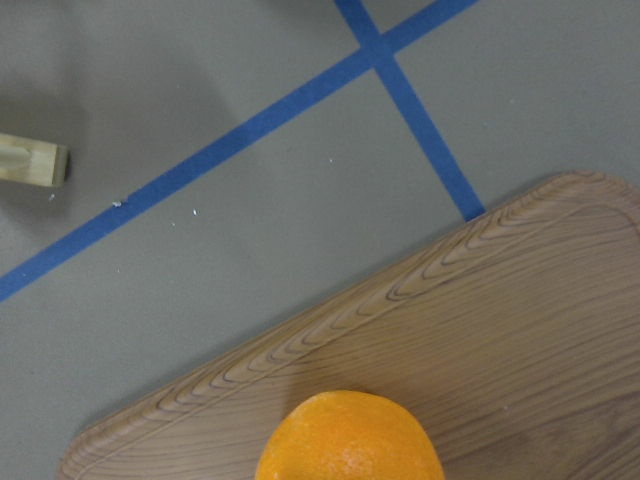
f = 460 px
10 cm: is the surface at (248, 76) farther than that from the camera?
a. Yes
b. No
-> a. Yes
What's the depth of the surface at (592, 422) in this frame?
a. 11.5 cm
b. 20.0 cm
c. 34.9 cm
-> b. 20.0 cm
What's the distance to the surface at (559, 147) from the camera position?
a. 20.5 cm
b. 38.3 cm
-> a. 20.5 cm
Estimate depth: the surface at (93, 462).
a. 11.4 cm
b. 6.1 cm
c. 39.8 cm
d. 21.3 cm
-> d. 21.3 cm
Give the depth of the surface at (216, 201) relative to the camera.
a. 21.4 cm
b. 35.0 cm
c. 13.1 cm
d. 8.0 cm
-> a. 21.4 cm
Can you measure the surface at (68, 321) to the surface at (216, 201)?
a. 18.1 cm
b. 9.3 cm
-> b. 9.3 cm
